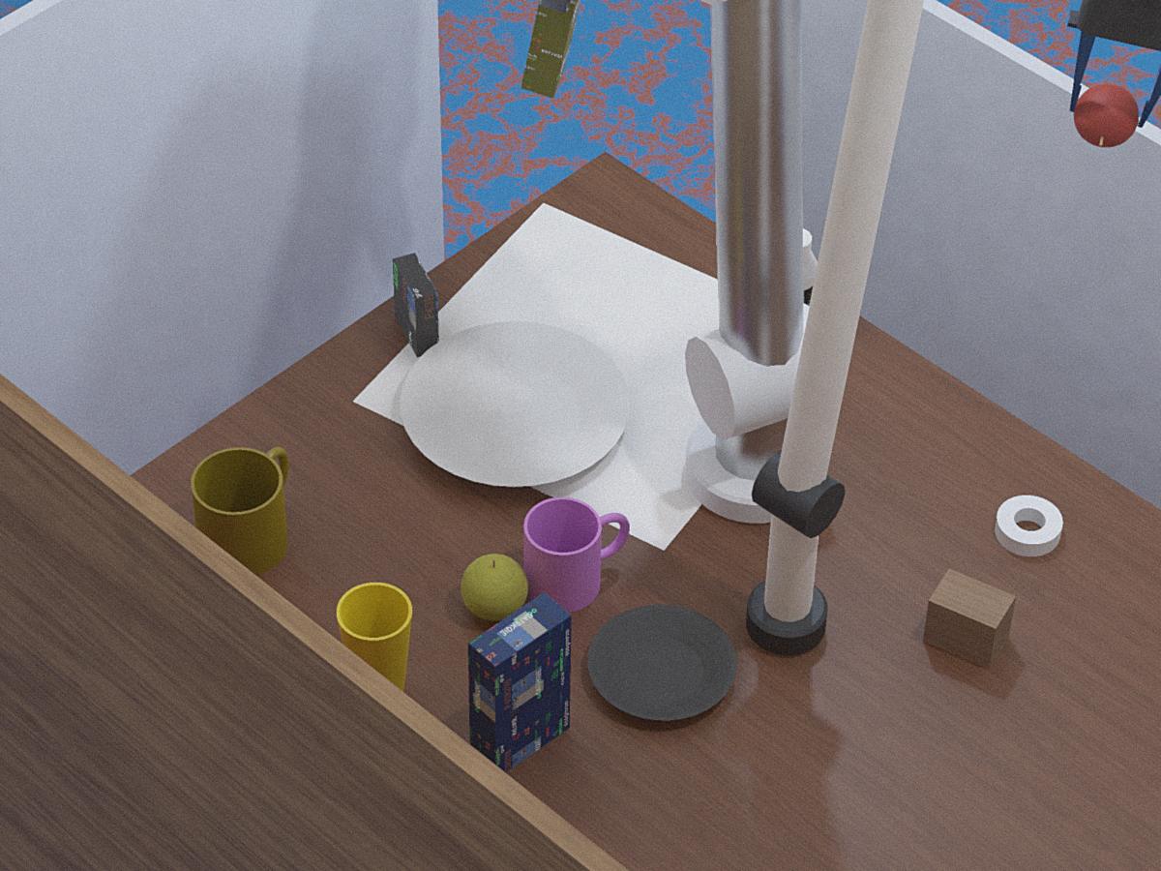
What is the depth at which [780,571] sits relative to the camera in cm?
296.8

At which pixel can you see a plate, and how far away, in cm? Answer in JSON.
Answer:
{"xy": [515, 404], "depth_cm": 325.4}

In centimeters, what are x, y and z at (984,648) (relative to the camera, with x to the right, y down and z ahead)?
(38.9, 20.6, 300.7)

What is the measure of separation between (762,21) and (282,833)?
2.727ft

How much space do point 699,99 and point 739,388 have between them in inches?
79.58

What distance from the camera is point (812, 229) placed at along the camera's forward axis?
3721 mm

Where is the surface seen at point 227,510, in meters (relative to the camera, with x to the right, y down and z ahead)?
(-0.355, 0.075, 3.142)

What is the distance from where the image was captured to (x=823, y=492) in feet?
9.44

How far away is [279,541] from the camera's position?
3087mm

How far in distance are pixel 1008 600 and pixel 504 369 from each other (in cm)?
61.3

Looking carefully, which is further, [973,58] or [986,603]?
[973,58]

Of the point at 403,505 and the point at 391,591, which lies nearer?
the point at 391,591

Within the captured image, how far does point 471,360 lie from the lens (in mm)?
3289

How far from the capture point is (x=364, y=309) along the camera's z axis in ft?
12.68

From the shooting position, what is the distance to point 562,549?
310.6cm

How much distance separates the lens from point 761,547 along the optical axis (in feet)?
10.26

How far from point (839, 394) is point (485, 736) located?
0.46m

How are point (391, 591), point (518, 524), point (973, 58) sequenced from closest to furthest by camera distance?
point (391, 591) → point (518, 524) → point (973, 58)
